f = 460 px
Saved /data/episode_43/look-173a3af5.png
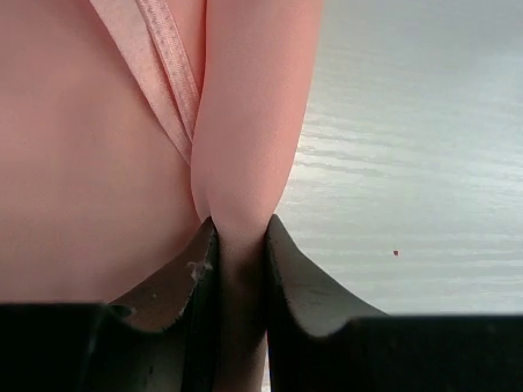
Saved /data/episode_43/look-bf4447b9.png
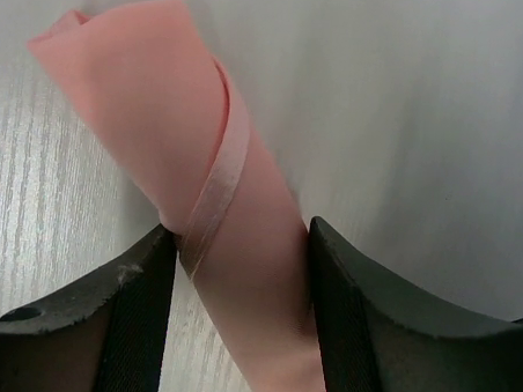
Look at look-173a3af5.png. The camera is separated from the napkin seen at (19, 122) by 138 millimeters.
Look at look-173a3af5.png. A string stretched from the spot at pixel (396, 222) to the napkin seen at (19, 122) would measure 136 millimeters.
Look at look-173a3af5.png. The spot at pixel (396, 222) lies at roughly 174 millimeters from the camera.
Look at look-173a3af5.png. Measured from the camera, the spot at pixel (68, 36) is 142 millimeters away.
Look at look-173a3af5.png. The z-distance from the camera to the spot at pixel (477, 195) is 184 millimeters.
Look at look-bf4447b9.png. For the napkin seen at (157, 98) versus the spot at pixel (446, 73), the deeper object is the spot at pixel (446, 73).
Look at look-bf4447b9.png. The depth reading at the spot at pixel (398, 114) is 162 millimeters.
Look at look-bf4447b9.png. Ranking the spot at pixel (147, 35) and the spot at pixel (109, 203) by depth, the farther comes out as the spot at pixel (109, 203).
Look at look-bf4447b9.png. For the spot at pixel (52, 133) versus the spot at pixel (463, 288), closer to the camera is the spot at pixel (52, 133).
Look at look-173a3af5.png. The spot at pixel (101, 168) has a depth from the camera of 143 millimeters.
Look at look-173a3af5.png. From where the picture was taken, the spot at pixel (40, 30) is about 140 millimeters away.
